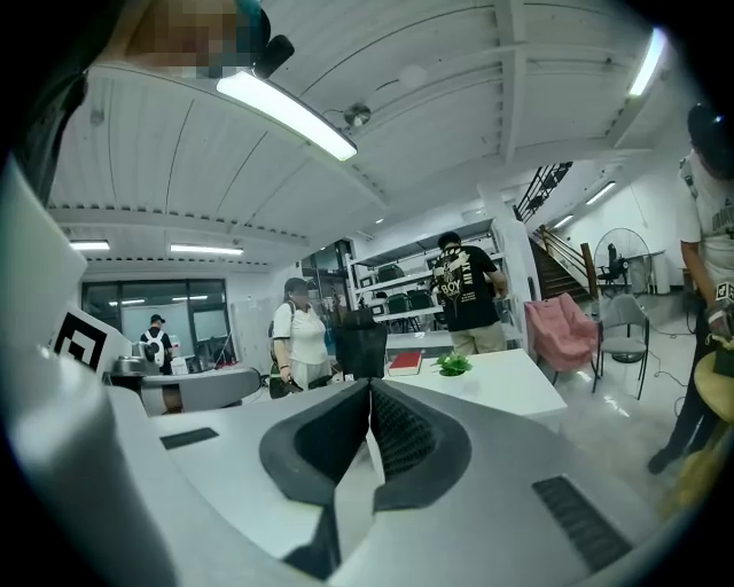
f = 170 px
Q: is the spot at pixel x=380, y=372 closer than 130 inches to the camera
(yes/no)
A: yes
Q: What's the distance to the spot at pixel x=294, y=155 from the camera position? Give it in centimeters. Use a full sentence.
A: The distance between the lens and the spot at pixel x=294, y=155 is 146.8 centimeters.
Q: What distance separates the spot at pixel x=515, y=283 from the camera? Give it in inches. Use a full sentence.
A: Along the camera's viewing axis, the spot at pixel x=515, y=283 is 60.4 inches out.
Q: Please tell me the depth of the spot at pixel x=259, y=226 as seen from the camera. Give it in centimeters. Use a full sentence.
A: The estimated depth of the spot at pixel x=259, y=226 from the camera is 258.2 centimeters.
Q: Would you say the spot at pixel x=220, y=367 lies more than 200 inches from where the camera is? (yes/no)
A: no
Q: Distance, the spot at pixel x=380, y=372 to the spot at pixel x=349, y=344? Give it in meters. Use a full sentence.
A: The Euclidean distance from the spot at pixel x=380, y=372 to the spot at pixel x=349, y=344 measures 0.391 meters.
